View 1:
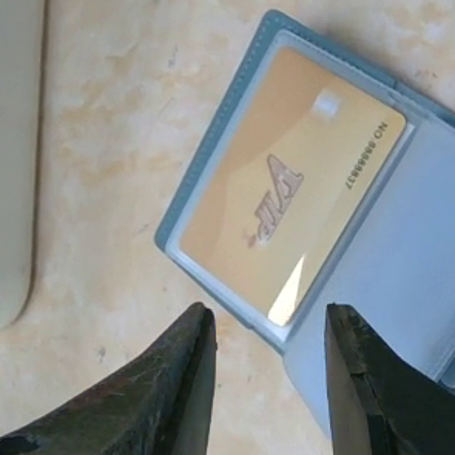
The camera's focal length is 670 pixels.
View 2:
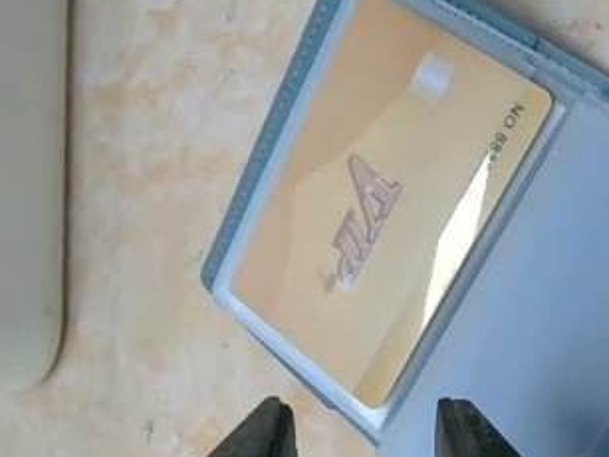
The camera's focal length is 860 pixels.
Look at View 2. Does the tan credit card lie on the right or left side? right
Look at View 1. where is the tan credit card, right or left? right
